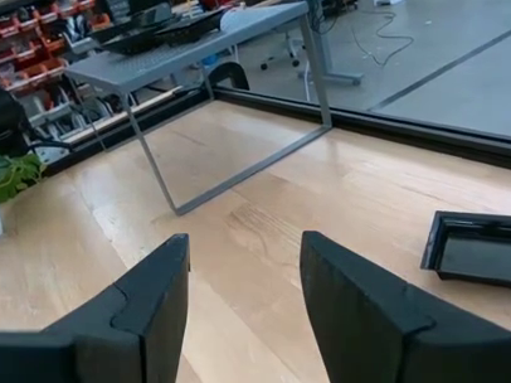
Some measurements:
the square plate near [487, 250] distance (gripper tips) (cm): 23.8
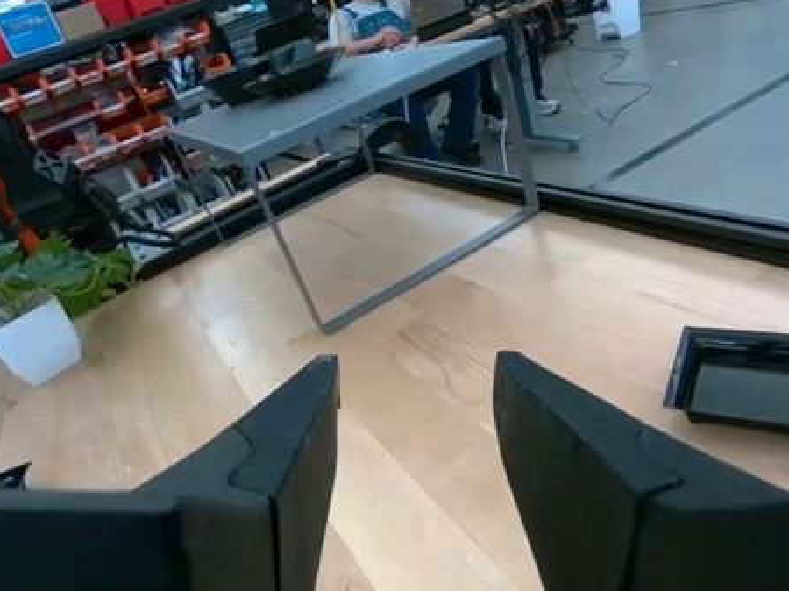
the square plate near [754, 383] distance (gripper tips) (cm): 23.7
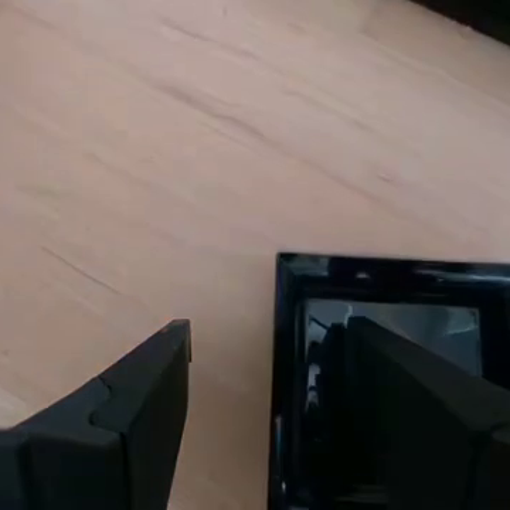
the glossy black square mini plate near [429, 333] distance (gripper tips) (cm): 3.7
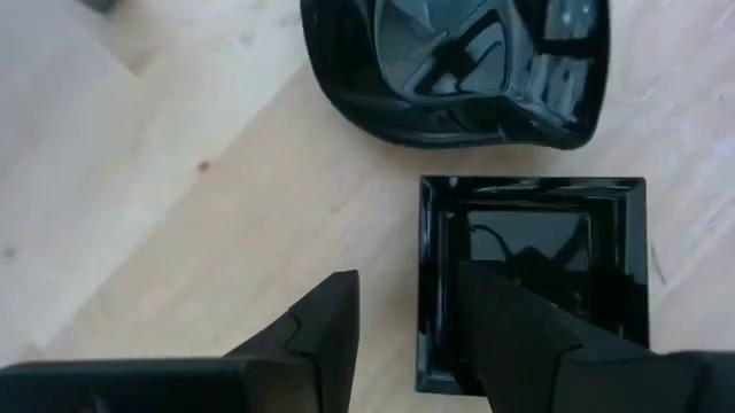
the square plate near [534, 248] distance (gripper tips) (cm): 4.0
